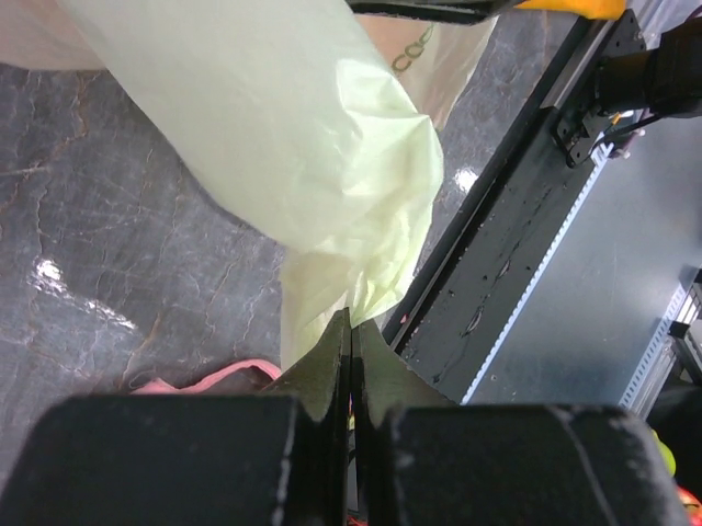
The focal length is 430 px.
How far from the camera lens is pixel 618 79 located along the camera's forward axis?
480 mm

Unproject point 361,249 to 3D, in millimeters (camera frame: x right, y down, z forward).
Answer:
(1, -5, 139)

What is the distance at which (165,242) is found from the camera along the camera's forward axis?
30.2 centimetres

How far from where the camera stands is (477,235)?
0.46 metres

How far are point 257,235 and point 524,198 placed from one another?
315 millimetres

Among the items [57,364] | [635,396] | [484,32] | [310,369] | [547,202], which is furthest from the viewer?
[635,396]

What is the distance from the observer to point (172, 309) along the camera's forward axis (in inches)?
12.31

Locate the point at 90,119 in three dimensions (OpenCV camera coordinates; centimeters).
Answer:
(-16.7, -9.1, 26.6)

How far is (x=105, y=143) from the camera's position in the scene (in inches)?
10.75

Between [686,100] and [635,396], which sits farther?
[635,396]

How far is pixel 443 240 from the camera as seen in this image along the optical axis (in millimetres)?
446

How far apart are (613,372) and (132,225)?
702mm

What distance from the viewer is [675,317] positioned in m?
0.75

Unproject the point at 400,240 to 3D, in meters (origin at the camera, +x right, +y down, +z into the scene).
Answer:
(0.014, -0.008, 0.137)

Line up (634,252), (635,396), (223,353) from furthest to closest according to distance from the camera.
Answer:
(635,396) > (634,252) > (223,353)

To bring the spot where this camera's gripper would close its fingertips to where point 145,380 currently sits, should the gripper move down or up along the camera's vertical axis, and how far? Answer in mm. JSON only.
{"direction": "down", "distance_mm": 66}

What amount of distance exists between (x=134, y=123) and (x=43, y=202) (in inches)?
2.91

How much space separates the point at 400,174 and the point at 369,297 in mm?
41

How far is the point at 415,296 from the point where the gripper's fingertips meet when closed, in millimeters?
299

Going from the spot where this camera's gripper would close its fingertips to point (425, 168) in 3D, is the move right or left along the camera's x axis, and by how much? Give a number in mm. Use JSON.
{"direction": "right", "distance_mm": 23}

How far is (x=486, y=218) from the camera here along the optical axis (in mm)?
466

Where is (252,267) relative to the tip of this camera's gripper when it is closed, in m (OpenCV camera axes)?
(-0.081, -0.016, 0.190)

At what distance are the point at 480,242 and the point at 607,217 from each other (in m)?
0.24

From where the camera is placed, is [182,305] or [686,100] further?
[686,100]

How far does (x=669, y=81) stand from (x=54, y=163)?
540 millimetres

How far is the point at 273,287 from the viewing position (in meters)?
0.35

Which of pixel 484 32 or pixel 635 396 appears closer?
pixel 484 32
